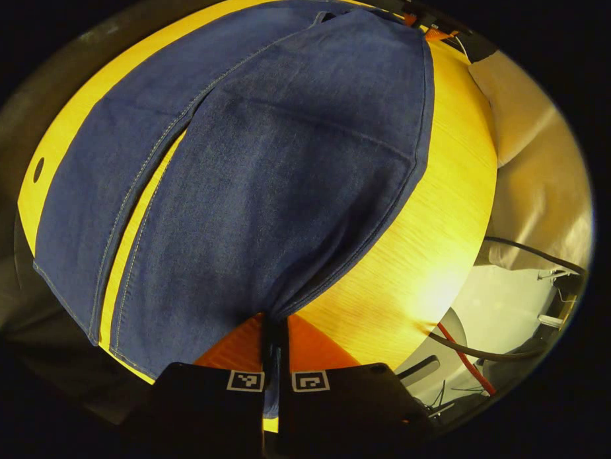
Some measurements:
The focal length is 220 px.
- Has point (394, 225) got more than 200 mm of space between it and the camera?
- Nope.
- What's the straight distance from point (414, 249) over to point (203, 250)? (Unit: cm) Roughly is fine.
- 13 cm.
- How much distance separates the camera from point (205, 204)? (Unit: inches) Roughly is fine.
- 5 in.
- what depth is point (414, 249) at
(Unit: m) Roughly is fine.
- 0.12 m.
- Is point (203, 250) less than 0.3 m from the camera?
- Yep.
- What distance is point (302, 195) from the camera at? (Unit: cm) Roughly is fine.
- 12 cm.
